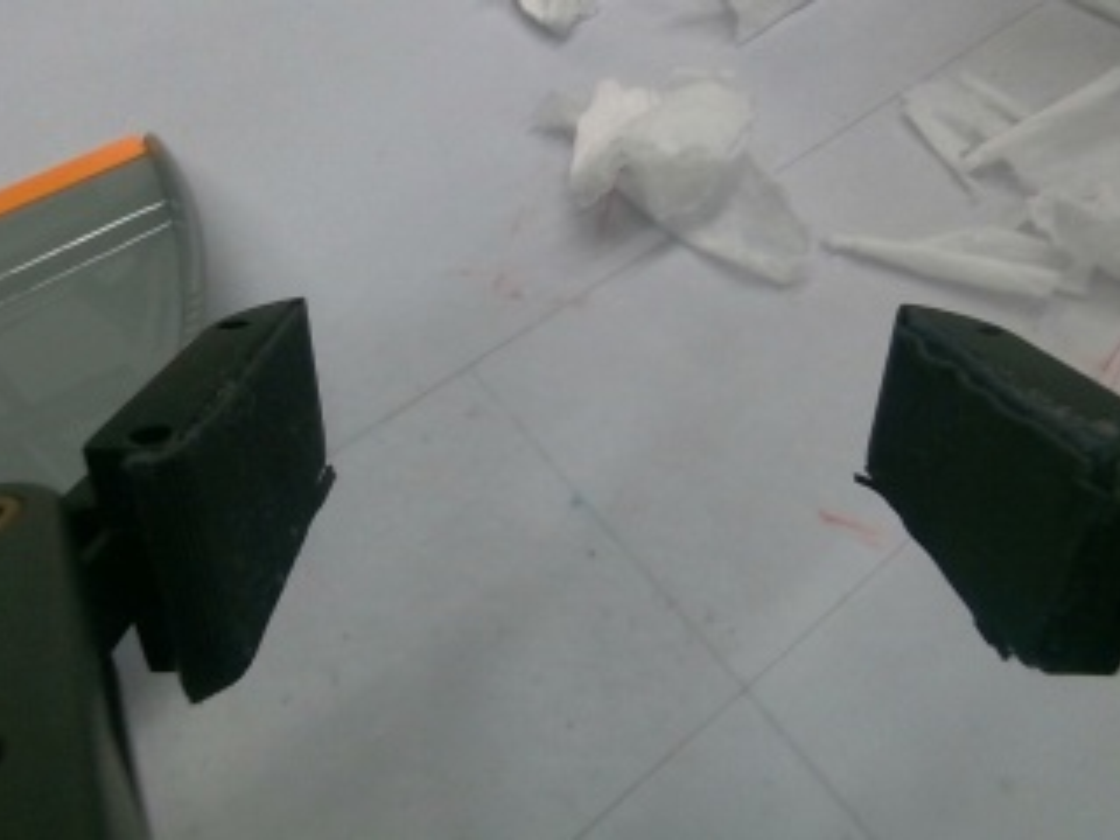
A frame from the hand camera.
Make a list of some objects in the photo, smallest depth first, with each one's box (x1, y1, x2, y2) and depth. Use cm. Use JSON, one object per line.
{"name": "crumpled white tissue", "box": [570, 77, 808, 284], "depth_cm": 18.2}
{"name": "crumpled white tissue", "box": [826, 228, 1068, 298], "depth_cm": 19.1}
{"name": "crumpled white tissue", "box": [903, 74, 1029, 189], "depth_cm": 21.6}

